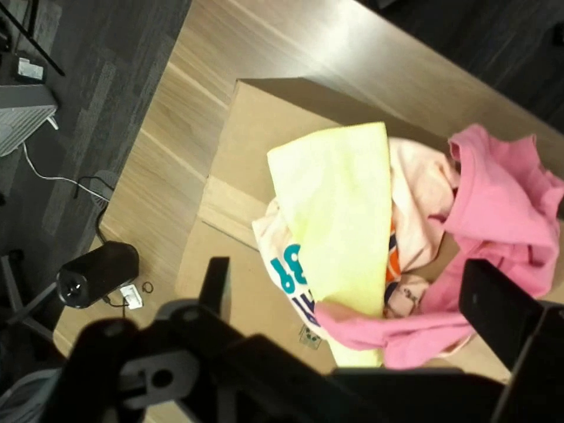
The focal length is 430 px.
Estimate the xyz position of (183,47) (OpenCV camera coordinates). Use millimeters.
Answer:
(-197, -327, 852)

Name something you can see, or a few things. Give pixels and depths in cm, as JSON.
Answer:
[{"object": "green towel", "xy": [341, 217], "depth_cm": 48.5}, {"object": "peach shirt", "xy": [420, 197], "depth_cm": 46.8}, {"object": "pink shirt", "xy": [505, 194], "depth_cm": 39.1}]

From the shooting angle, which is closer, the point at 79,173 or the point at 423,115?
the point at 423,115

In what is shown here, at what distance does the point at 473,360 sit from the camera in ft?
1.761

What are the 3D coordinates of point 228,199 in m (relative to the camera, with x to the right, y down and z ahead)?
(-0.077, -0.017, 0.607)

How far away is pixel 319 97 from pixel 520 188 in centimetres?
32.9

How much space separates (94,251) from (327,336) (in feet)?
2.292

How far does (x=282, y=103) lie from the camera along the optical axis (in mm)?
538

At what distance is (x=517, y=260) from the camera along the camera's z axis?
409 mm

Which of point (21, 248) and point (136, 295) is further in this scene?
point (21, 248)

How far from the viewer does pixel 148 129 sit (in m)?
0.941

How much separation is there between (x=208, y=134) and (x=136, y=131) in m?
1.131

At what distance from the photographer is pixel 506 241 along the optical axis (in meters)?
0.405

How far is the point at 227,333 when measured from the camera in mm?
106

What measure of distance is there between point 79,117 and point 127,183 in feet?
3.930

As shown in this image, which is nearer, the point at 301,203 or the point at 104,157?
the point at 301,203

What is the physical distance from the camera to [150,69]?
69.44 inches

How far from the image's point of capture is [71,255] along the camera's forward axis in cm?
227.1
